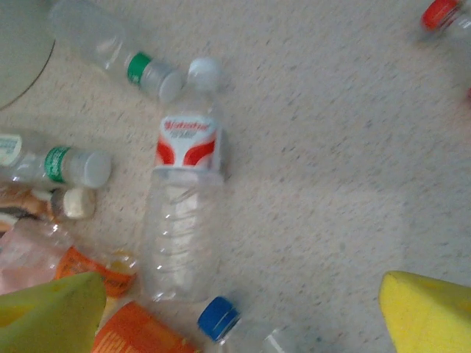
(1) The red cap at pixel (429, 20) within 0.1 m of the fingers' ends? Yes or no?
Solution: no
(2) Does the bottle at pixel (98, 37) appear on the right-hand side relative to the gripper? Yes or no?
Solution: no
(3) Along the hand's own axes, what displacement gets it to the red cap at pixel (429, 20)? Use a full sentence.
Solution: The gripper should go 0.178 m to the right, 0.088 m up and 0.239 m forward.
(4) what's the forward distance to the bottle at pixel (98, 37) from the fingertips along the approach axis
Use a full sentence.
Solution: Looking down the gripper's axis, the fingertips are behind the bottle at pixel (98, 37) by 0.272 m.
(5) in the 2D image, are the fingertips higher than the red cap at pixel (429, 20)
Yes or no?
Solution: No.
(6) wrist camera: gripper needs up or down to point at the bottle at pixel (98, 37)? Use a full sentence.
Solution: In the camera picture, the jaws need to travel toward the bottle at pixel (98, 37) by going up.
